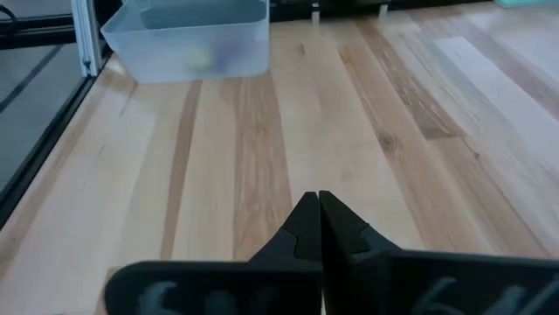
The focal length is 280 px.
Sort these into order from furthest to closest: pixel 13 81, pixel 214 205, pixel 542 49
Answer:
pixel 13 81, pixel 542 49, pixel 214 205

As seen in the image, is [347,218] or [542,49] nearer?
[347,218]

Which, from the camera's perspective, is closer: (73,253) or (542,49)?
(73,253)

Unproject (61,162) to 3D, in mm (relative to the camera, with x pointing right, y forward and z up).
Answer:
(-218, 275, -4)

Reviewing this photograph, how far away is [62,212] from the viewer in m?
0.236

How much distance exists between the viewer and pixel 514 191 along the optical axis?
0.730ft

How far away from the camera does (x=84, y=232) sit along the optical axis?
0.729ft

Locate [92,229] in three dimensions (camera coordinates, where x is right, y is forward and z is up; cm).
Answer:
(-15.3, 22.4, -5.6)

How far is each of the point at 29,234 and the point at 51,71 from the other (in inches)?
10.96

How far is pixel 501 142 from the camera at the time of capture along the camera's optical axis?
0.844 feet

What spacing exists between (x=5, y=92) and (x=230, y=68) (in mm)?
300

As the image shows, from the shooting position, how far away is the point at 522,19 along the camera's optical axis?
16.08 inches

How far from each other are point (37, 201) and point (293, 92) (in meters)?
0.266

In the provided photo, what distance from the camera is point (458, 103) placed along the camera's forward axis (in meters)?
0.296

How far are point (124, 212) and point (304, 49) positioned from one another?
297 mm

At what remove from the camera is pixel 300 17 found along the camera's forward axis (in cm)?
45.2

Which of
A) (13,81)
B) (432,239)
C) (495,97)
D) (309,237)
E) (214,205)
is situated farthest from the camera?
(13,81)

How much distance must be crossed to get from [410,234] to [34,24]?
61.3 centimetres

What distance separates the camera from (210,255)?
0.203m

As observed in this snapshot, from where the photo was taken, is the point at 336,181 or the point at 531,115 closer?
the point at 336,181

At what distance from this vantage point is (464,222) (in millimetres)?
208

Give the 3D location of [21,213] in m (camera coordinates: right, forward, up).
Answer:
(-0.222, 0.237, -0.047)

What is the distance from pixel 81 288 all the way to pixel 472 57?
460 mm
